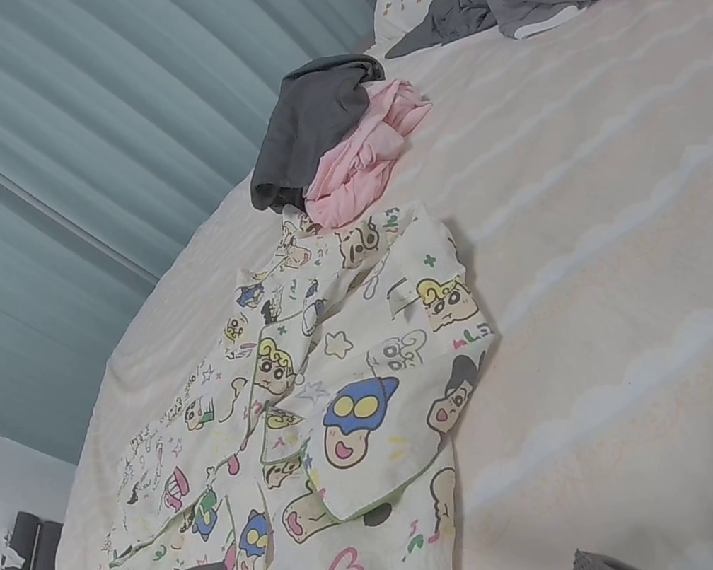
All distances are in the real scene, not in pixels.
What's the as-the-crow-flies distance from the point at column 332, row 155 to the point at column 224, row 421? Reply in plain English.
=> They're about 30.3 centimeters apart.
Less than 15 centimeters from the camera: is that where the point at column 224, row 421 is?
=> no
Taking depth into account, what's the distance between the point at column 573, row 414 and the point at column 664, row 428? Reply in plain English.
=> Best guess: 4.1 centimeters.
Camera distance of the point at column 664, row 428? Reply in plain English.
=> Looks like 10.9 centimeters.
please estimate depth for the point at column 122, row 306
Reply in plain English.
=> Looks like 169.7 centimeters.
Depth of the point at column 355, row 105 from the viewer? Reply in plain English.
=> Somewhere near 43.0 centimeters.
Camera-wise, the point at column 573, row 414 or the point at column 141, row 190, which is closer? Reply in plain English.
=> Should be the point at column 573, row 414.
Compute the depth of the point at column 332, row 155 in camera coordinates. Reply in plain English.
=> Roughly 41.3 centimeters.
